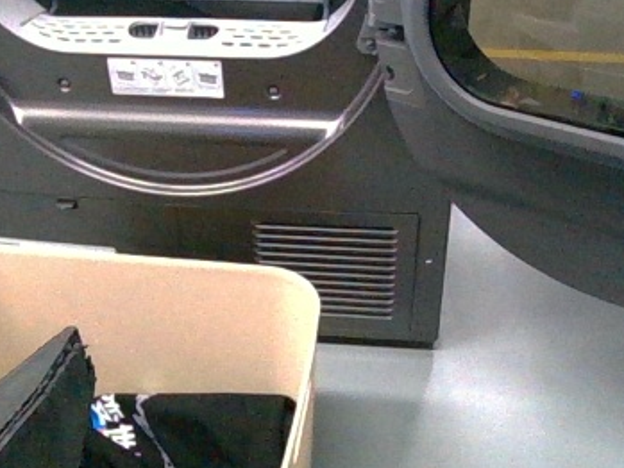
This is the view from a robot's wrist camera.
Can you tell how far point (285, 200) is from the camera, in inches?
Somewhere near 29.7 in.
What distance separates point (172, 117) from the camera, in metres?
Looks like 0.739 m.
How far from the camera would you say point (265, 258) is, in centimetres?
It's about 79.3 cm away.
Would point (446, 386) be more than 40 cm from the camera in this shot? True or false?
True
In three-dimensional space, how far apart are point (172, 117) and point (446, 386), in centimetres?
Around 41.1 cm, point to point.
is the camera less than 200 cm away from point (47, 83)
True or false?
True
